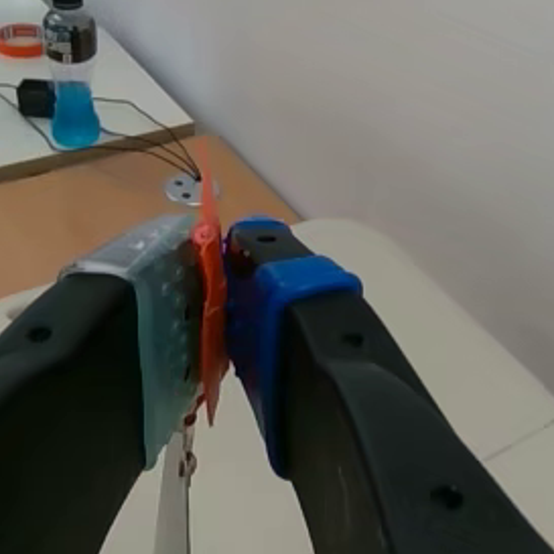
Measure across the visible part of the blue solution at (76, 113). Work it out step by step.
True size ≈ 9.2 cm
Opposite edges: (76, 82), (76, 147)
Size in pixels = 147 − 82 = 65 px
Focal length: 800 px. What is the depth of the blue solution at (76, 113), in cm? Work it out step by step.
Depth = focal length × true size ÷ size in pixels = 800 × 9.2 ÷ 65 = 113.2 cm
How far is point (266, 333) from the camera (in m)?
0.105
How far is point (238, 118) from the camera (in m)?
1.153
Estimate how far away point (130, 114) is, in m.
1.213
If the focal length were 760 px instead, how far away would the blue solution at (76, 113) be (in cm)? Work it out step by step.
Depth = focal length × true size ÷ size in pixels = 760 × 9.2 ÷ 65 = 107.6 cm
